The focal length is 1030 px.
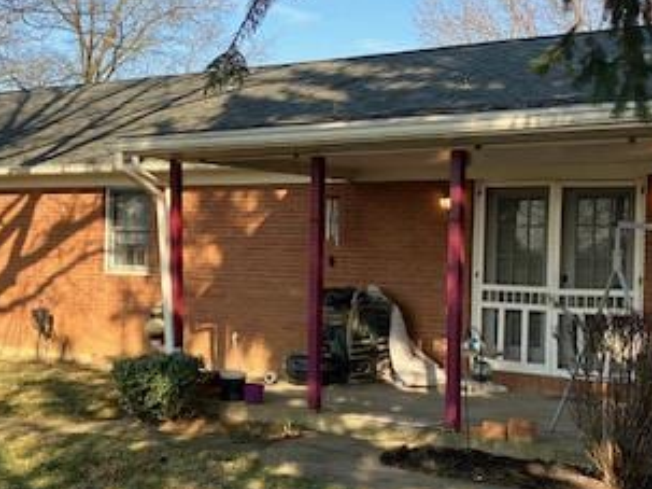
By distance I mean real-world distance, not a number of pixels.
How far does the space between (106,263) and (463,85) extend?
6.70m

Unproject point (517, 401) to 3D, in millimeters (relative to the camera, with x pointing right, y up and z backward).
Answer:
(1891, -1553, -10150)

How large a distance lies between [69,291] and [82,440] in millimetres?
6431

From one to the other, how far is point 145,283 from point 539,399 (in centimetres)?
591

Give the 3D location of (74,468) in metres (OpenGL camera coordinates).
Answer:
(-1.89, -1.68, -7.73)

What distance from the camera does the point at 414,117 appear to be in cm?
803

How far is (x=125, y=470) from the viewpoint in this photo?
297 inches

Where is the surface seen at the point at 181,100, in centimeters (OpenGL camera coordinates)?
(-216, 216, -1559)

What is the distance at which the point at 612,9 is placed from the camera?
14.8 feet

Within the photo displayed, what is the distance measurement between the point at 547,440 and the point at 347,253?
500cm

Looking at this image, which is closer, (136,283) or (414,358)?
(414,358)

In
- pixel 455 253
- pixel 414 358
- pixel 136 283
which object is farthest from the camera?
pixel 136 283

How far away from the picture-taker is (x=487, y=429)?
794 centimetres

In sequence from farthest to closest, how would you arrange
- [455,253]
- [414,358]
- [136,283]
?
1. [136,283]
2. [414,358]
3. [455,253]

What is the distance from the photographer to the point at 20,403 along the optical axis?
423 inches

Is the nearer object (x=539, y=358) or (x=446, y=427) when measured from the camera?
(x=446, y=427)

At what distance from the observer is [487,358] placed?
1126 cm

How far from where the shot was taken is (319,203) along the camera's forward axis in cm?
932

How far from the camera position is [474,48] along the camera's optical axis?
12128 millimetres

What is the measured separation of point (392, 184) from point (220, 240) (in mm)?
2644

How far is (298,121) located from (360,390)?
11.2 ft

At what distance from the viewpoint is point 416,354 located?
11699 millimetres
